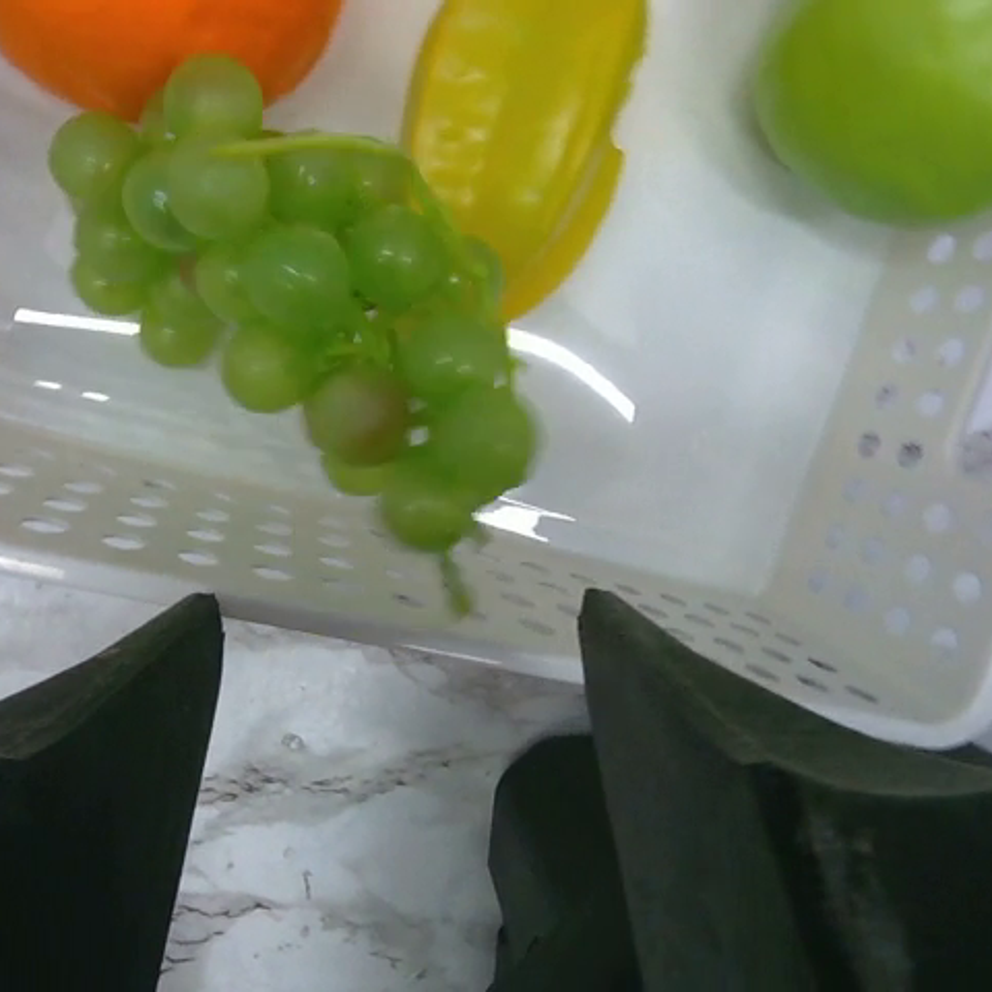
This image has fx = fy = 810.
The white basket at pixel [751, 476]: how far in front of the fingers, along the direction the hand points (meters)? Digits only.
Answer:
0.090
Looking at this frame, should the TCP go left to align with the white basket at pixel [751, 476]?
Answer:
nope
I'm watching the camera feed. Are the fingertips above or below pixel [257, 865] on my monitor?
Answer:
above
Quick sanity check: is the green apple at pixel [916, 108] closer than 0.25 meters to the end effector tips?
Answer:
yep
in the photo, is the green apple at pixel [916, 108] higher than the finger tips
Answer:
yep
